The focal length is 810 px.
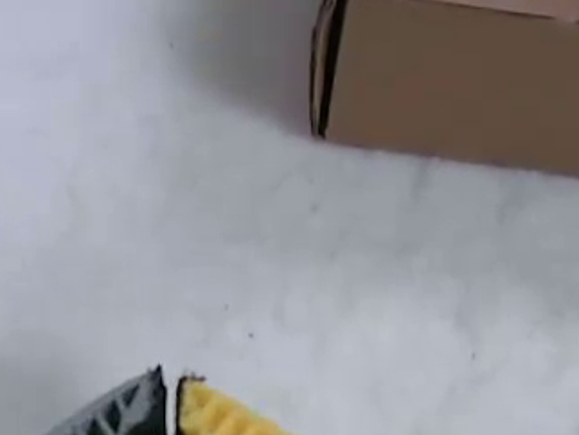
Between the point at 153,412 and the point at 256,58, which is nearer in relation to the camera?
the point at 153,412

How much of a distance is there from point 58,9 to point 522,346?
0.140 meters

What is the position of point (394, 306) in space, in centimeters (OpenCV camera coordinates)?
(2.2, 1.9, 17.4)

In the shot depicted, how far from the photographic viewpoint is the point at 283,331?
6.69 inches

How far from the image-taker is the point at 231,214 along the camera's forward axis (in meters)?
0.183

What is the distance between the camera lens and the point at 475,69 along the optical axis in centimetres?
16.0

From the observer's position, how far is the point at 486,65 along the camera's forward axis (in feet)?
0.521

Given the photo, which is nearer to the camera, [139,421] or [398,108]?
[139,421]

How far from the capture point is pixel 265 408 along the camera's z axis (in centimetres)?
16.2

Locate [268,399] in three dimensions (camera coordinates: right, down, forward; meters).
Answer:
(-0.004, 0.037, 0.163)

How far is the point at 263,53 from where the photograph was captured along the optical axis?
0.677 ft

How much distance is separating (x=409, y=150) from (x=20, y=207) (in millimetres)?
89

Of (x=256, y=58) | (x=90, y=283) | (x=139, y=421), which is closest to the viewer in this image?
(x=139, y=421)

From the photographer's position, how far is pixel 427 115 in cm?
17.5

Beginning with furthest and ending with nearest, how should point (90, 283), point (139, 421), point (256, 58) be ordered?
point (256, 58) → point (90, 283) → point (139, 421)

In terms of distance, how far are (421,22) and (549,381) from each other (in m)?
0.076

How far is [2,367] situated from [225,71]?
90 millimetres

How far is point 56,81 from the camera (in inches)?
7.86

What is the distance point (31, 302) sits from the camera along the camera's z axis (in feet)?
0.559

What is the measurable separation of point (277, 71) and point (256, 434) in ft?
0.365

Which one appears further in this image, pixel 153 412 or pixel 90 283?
pixel 90 283

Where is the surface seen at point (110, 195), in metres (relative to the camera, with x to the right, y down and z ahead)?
(-0.041, -0.005, 0.184)

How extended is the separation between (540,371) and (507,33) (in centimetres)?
6.7
